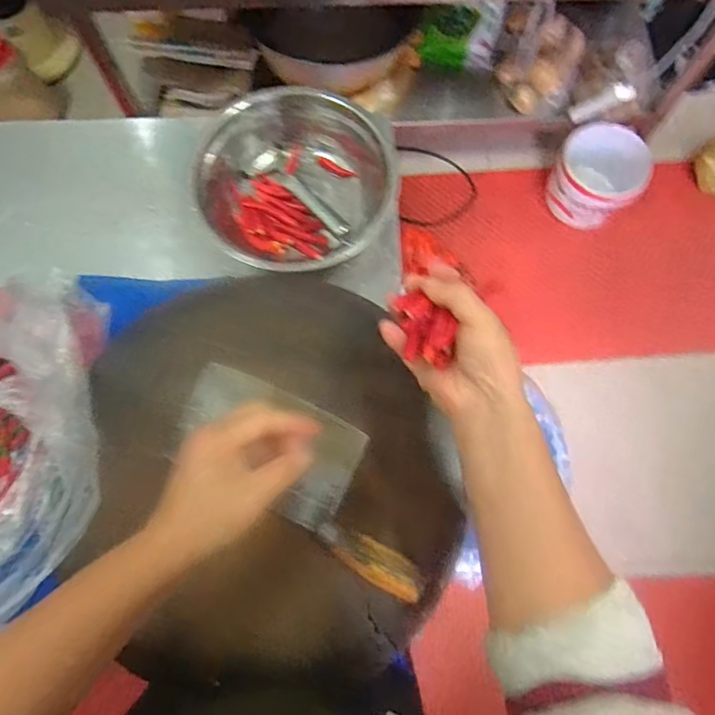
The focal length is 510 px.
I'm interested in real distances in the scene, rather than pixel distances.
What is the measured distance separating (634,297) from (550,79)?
64.9 centimetres

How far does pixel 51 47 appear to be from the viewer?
149.3cm

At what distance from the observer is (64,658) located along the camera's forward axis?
0.924 ft

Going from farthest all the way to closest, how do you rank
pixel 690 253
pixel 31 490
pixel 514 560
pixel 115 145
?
pixel 690 253 > pixel 115 145 > pixel 31 490 > pixel 514 560

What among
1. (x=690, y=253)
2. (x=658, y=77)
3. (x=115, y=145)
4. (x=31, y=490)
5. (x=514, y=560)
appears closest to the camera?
(x=514, y=560)

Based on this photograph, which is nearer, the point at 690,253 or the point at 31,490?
the point at 31,490

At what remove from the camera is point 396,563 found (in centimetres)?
44.0

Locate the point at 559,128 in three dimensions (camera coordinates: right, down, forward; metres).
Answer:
(0.545, -0.620, 1.374)

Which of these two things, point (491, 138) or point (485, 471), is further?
point (491, 138)

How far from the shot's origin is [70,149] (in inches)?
25.16

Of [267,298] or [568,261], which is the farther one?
[568,261]

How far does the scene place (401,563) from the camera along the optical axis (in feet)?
1.442

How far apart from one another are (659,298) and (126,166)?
1.431m

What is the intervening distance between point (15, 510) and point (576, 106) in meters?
1.469

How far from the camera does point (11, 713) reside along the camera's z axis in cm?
26.6

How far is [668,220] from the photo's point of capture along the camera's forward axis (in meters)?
1.482

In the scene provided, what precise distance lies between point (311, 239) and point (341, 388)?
0.185m

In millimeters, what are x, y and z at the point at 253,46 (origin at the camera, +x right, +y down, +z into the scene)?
(-253, -760, 1241)

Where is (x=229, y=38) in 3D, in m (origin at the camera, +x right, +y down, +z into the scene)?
(-0.309, -0.768, 1.223)

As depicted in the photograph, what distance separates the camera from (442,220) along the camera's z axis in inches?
56.96

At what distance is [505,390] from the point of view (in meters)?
0.345

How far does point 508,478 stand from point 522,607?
77 millimetres

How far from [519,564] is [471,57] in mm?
1464
